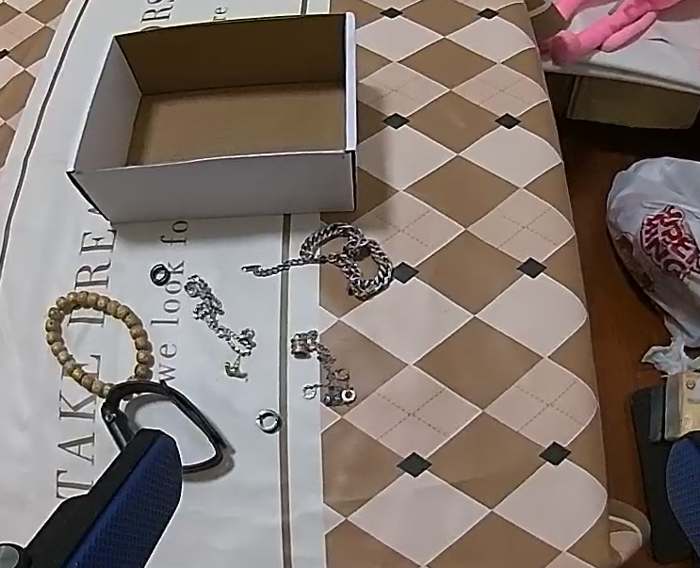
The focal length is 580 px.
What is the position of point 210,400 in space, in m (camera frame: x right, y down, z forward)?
(-0.085, 0.070, 0.342)

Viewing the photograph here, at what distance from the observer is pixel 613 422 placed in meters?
0.743

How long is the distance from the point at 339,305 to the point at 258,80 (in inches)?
7.46

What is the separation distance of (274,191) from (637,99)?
0.686m

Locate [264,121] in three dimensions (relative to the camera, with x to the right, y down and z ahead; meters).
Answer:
(-0.065, -0.118, 0.414)

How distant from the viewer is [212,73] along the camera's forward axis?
0.412 metres

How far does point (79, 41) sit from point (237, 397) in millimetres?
364

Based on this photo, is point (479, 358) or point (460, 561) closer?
point (460, 561)

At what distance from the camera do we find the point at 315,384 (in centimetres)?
34.3

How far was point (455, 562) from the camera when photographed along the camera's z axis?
300mm

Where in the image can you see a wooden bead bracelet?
[102,335]

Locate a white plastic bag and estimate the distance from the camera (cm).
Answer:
(698,260), 64.0 cm

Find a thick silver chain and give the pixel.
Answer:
(354, 258)

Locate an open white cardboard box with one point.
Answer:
(232, 114)

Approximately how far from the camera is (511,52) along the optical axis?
1.426ft

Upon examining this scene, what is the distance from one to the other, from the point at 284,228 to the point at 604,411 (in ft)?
1.911

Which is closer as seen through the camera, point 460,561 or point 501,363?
point 460,561

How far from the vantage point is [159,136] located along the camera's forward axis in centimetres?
41.3

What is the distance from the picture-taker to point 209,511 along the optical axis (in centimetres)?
31.7

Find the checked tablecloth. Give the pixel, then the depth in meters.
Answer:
[467,213], 0.381 meters

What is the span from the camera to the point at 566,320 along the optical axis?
1.144 feet

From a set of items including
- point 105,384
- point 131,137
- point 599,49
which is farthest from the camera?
point 599,49

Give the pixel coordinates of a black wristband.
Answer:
(166, 425)
